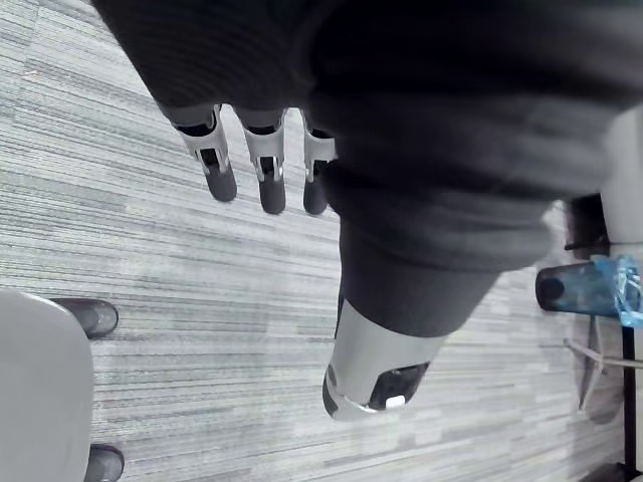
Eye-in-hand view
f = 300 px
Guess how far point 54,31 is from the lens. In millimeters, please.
I'd estimate 485 millimeters.

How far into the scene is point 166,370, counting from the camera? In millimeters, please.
Around 526 millimeters.

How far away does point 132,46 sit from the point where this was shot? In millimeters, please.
The camera is 65 millimeters from point 132,46.

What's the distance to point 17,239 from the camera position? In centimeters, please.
44 centimeters.

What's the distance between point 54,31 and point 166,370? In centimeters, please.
Close to 59 centimeters.

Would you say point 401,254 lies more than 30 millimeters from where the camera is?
Yes.

